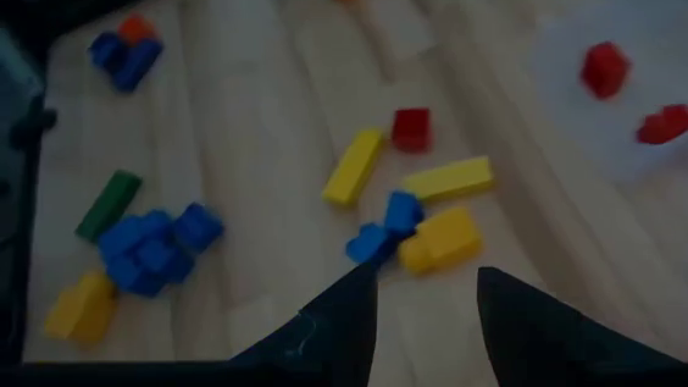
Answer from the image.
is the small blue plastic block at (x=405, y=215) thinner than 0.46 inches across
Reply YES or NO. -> NO.
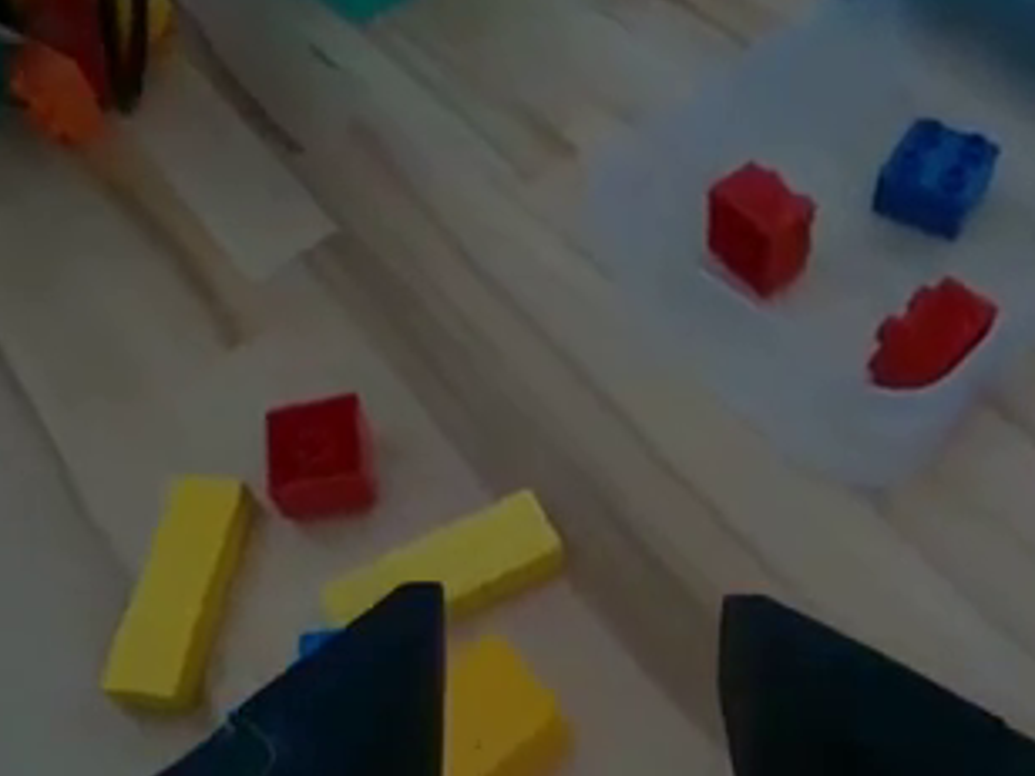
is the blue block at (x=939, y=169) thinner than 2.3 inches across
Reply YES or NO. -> YES.
